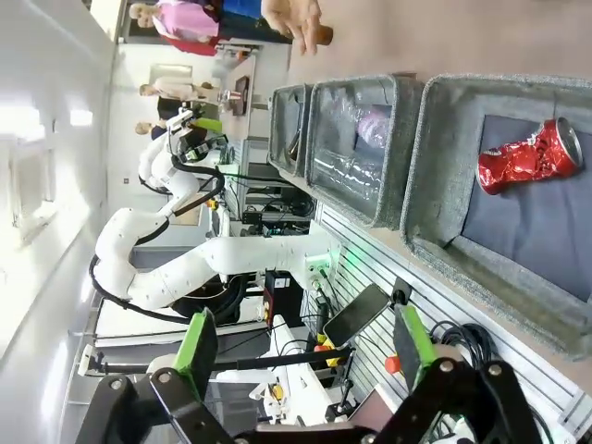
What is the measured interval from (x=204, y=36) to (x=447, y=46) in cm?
277.7

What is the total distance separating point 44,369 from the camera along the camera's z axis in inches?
89.47

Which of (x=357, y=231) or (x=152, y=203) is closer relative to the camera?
(x=357, y=231)

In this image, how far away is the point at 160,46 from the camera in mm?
4861

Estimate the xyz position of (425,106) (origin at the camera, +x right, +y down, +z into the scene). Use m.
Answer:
(0.153, -0.145, 0.360)

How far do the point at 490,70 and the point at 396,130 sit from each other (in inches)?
6.18

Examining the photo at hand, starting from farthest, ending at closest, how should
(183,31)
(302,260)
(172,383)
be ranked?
(183,31), (302,260), (172,383)

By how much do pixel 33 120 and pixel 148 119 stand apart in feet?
9.87

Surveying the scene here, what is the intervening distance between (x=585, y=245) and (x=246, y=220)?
2.18 m

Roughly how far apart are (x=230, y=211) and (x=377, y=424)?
2.07 metres

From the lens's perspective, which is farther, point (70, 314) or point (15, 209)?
point (70, 314)

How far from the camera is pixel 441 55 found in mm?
431

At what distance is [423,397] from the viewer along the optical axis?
8.4 cm

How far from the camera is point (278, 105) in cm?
95.4

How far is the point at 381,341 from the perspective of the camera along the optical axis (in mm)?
814

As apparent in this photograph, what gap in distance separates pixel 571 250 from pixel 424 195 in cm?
20.4

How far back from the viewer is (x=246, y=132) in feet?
7.45

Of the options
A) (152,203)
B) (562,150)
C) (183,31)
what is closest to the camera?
(562,150)

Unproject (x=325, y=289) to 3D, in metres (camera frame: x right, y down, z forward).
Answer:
(0.091, 0.192, 1.059)

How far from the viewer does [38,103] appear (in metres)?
2.33

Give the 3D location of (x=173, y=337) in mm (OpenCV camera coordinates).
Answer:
(-1331, 1170, 3333)

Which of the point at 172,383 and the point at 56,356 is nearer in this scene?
the point at 172,383

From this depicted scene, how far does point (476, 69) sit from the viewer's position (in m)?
0.37
